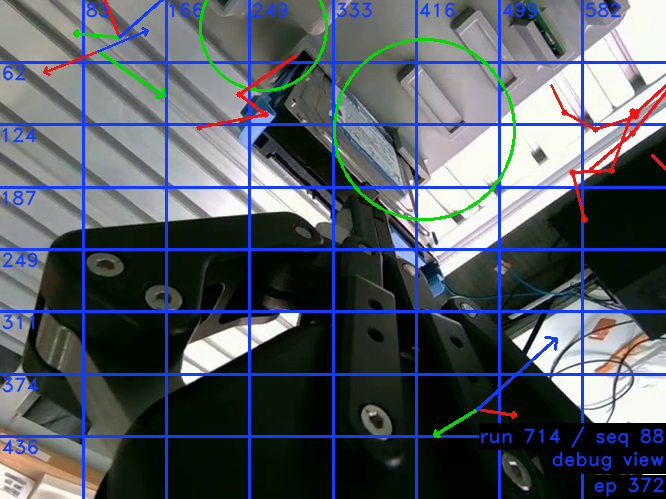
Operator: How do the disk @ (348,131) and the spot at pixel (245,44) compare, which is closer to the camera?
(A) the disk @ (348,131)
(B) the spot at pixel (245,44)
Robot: A
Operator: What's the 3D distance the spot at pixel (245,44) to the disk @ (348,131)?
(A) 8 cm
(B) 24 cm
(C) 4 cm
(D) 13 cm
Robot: D
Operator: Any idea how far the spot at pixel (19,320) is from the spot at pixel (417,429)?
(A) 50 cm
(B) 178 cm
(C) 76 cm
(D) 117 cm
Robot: A
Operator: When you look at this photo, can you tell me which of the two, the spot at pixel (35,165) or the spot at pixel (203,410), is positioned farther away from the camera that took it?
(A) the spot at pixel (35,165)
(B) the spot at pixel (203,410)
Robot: A
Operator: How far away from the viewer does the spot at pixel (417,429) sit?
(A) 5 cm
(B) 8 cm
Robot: B
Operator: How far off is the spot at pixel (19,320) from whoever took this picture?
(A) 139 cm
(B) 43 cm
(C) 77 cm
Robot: B
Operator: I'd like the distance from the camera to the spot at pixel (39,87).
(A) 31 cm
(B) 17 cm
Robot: A
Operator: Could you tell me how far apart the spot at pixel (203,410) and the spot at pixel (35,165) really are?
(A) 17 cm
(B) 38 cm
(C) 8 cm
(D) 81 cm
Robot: B
